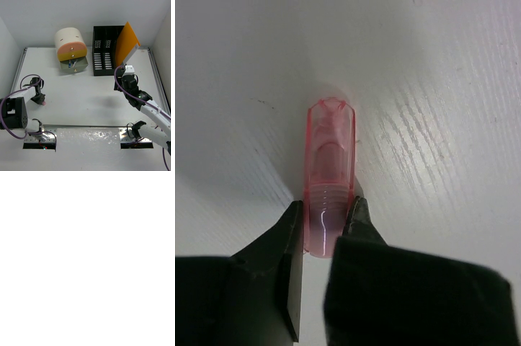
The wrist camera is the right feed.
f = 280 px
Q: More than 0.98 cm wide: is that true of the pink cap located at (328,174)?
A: yes
